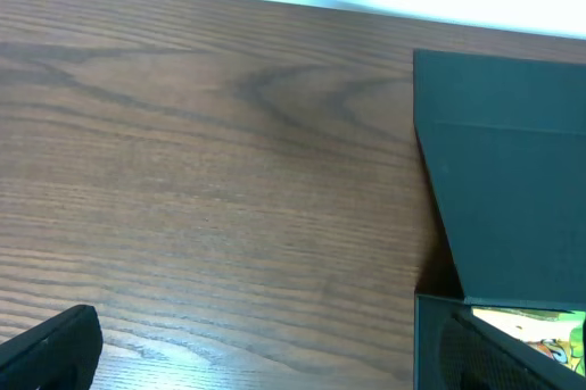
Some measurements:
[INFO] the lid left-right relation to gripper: Right.
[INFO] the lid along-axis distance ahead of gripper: 244 mm.
